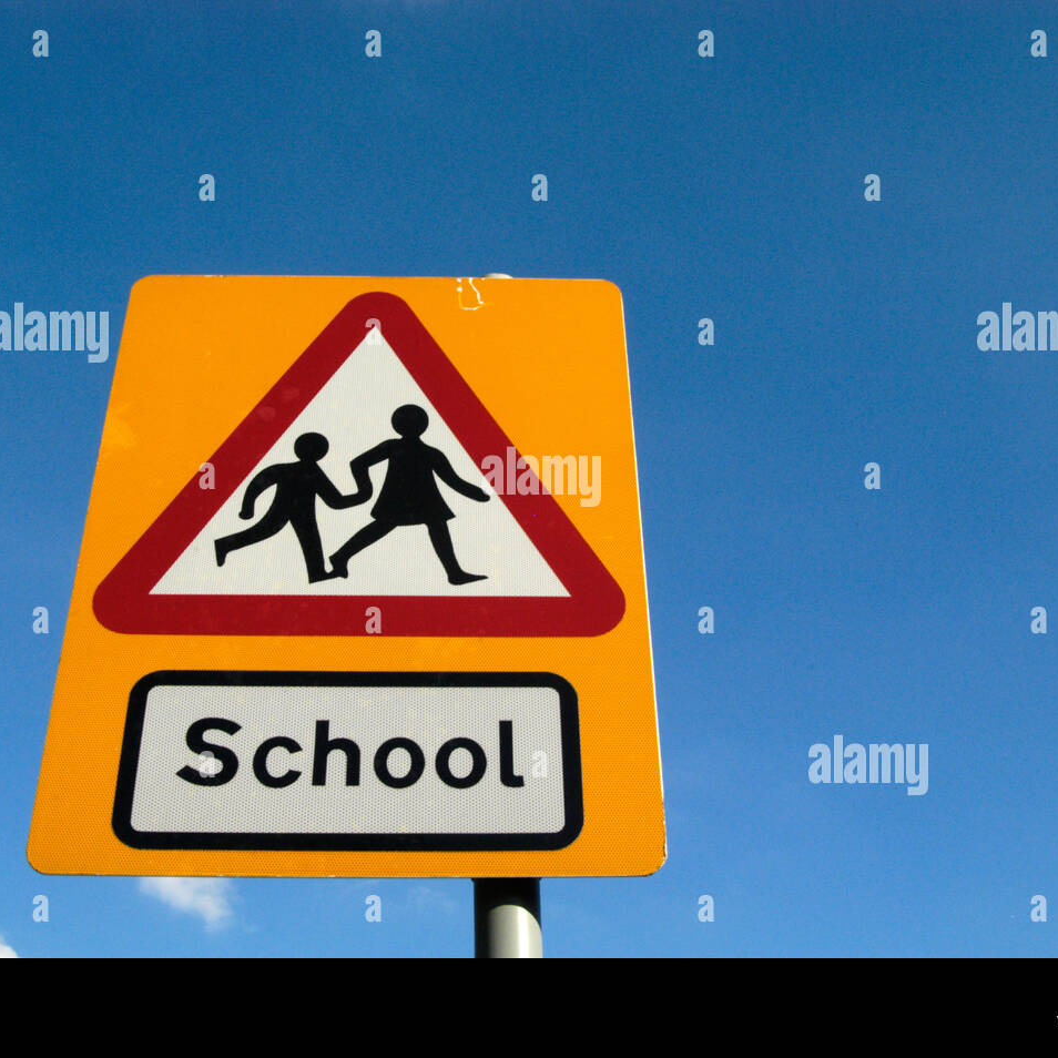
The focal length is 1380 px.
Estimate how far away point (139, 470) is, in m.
1.64
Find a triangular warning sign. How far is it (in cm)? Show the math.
Position in the image: (366, 514)
Endpoints: (123, 557), (556, 505)
Size in pixels = √((556 - 123)² + (557 - 505)²) = 436 px
Physical size ≈ 50.9 cm
Depth = focal length · physical size / size in pixels = 1380 · 50.9 / 436 = 161.1 cm
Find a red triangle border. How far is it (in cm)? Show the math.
Position in the image: (352, 611)
Endpoints: (143, 533), (563, 512)
Size in pixels = √((563 - 143)² + (533 - 512)²) = 421 px
Physical size ≈ 48.3 cm
Depth = focal length · physical size / size in pixels = 1380 · 48.3 / 421 = 158.3 cm
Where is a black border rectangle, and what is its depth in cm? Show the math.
Position in the image: (369, 837)
Endpoints: (123, 764), (578, 764)
Size in pixels = 578 - 123 = 455 px
Physical size ≈ 48.8 cm
Depth = focal length · physical size / size in pixels = 1380 · 48.8 / 455 = 148.0 cm
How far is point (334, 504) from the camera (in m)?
1.62
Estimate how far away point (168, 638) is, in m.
1.54
